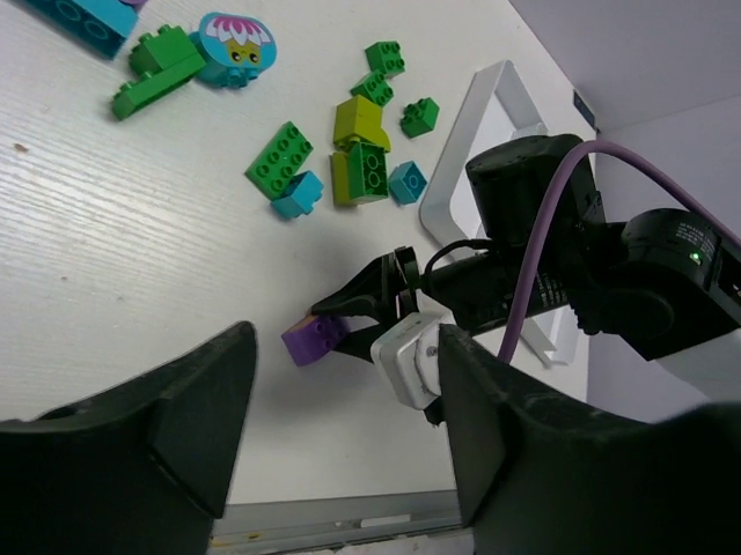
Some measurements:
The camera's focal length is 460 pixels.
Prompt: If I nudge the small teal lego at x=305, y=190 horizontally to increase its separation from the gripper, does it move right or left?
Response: left

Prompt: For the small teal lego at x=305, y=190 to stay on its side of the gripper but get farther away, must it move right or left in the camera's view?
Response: left

